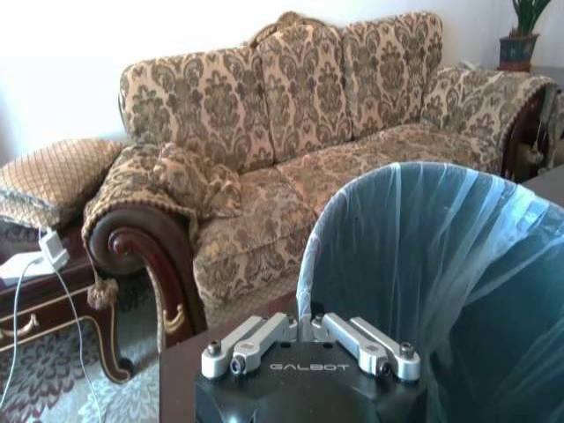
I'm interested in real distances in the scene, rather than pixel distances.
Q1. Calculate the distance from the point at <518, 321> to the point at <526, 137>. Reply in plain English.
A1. It comes to 6.0 ft.

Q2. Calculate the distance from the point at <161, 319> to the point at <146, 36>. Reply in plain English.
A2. It comes to 4.1 ft.

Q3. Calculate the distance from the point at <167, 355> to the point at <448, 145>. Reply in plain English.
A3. It comes to 5.2 ft.

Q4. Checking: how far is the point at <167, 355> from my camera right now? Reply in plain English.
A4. 2.4 ft from the camera.

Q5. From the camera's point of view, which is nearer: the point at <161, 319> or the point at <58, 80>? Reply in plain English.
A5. The point at <161, 319>, by the look of it.

